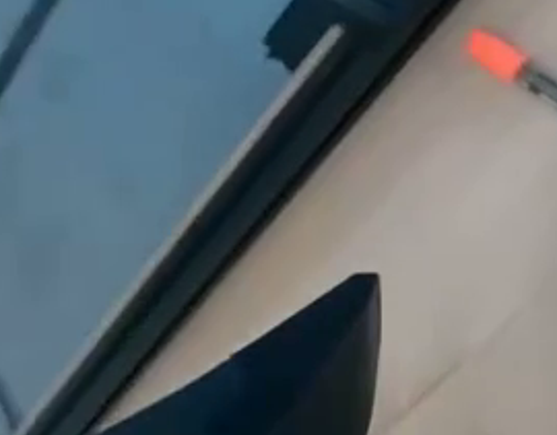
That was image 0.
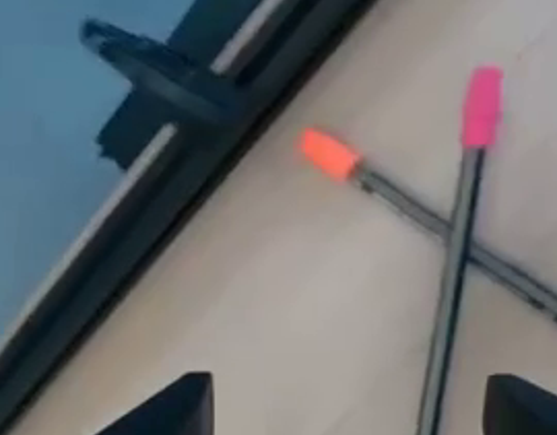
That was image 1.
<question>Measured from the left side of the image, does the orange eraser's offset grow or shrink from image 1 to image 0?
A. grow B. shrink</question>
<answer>A. grow</answer>
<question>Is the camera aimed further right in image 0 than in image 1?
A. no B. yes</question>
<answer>A. no</answer>
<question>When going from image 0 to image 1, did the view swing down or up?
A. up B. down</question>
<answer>A. up</answer>
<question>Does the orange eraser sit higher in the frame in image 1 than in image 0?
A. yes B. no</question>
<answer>B. no</answer>
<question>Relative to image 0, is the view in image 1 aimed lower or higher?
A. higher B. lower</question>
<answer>A. higher</answer>
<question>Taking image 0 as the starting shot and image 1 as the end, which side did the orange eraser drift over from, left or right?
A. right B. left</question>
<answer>A. right</answer>
